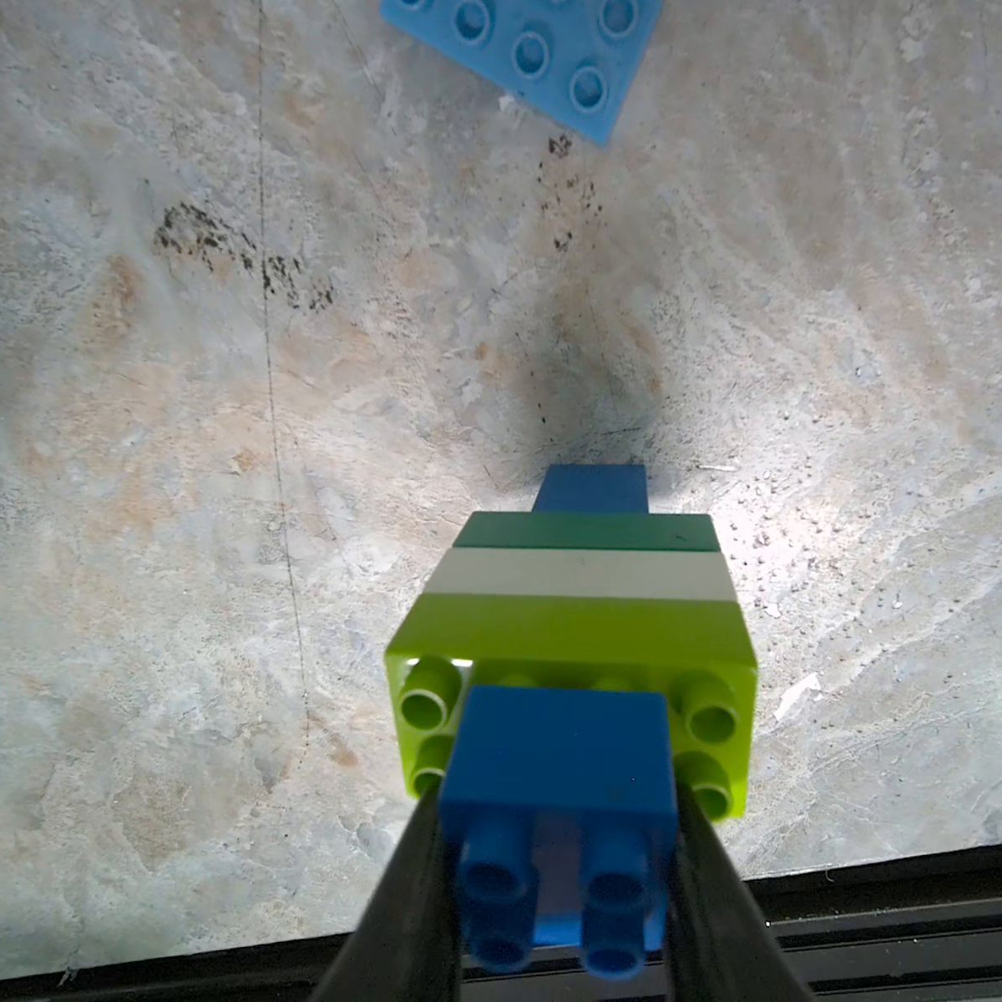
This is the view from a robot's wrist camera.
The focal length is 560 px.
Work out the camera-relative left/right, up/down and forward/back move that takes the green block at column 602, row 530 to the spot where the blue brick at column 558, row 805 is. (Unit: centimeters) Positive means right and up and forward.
-1.0, -2.8, -6.2
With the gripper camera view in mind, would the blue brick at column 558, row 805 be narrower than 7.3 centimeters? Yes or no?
yes
